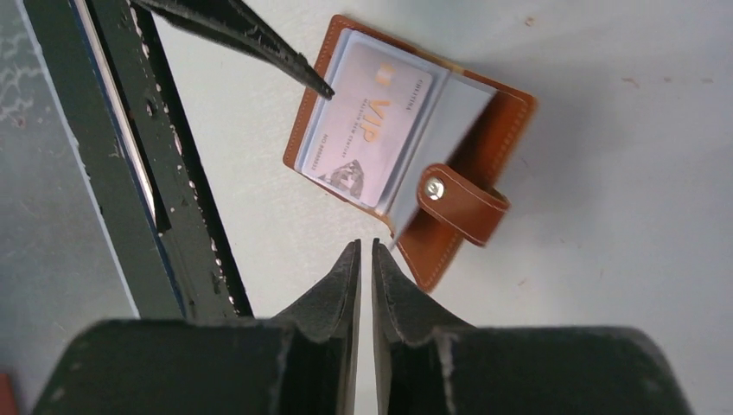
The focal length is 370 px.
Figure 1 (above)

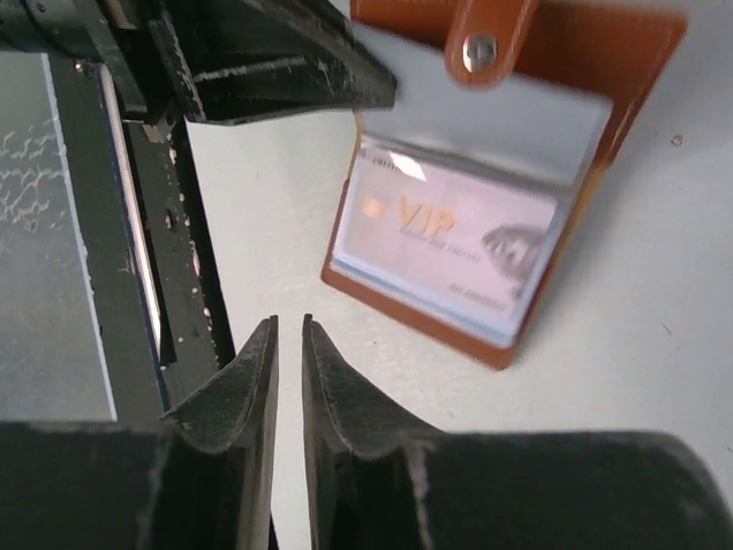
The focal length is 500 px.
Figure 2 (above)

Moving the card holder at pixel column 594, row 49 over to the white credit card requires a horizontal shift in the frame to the left.
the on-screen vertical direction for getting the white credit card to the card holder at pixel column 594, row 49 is up
